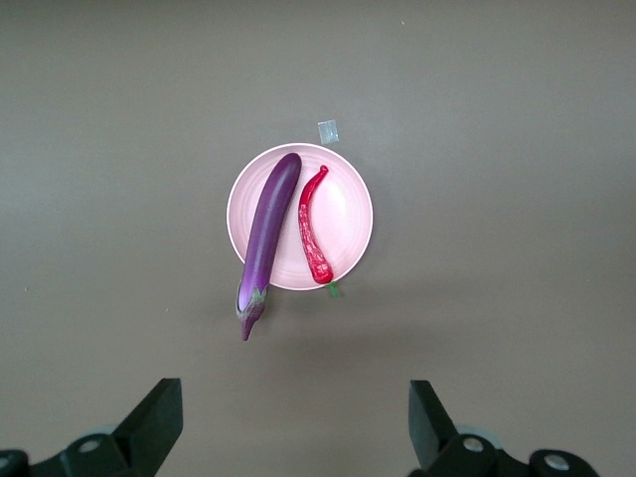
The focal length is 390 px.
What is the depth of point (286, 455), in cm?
57.3
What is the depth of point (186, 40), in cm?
53.2
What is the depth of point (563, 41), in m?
0.495
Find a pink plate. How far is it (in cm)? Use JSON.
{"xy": [341, 203], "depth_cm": 53.0}
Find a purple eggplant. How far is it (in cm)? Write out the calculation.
Location: (274, 199)
Edge pixels: (242, 327), (287, 154)
Apparent span = √((287 − 242)² + (327 − 154)²) = 179 px
Actual span ≈ 23.4 cm
Distance = focal length × actual span ÷ apparent span = 390 × 23.4 ÷ 179 = 51.0 cm
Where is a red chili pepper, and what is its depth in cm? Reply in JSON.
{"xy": [319, 265], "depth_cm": 51.0}
